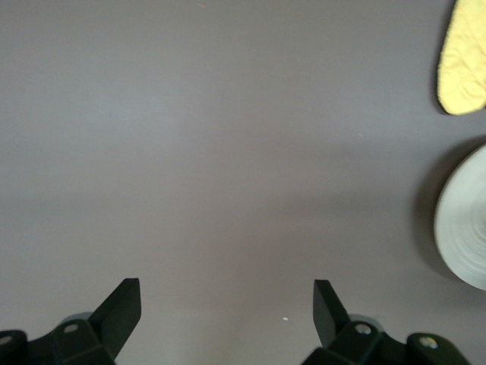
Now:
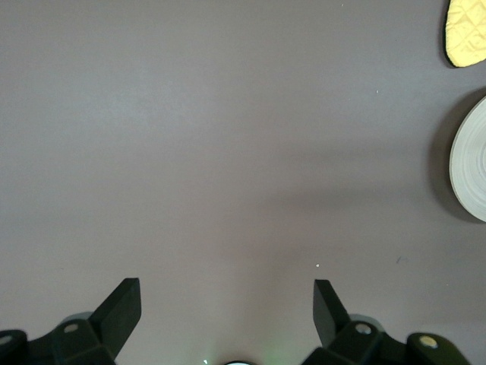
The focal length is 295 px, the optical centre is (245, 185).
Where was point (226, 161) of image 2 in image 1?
[188, 199]
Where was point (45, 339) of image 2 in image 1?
on the gripper
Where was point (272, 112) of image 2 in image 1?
[241, 149]
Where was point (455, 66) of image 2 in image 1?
[447, 113]
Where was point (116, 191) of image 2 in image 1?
[64, 223]
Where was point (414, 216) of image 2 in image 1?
[394, 271]
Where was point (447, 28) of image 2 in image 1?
[440, 71]
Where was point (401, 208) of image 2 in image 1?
[380, 262]
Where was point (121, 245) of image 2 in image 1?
[68, 283]
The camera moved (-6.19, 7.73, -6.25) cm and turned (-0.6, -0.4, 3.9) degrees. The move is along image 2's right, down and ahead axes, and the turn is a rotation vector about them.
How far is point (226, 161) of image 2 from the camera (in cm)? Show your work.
Match in image 1: (188, 199)
Lens distortion: small
With the camera's turn undone = (188, 199) rotated by (0.6, 0.4, -3.9) degrees = (191, 200)
Disparity in y = 200 - 161 = 39 px
Pixels from centre = 200 - 185 = 15 px
Depth = (focal length × move down - pixels from centre × move ahead) / disparity = (295 × 7.73 - 15 × (-6.25)) / 39 = (2280.35 - (-93.75)) / 39 = 2374.1 / 39 = 60.9 cm
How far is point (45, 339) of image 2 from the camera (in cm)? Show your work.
Match in image 1: it moves with the camera, so can't triangulate
Estimated depth ≈ 10.5 cm
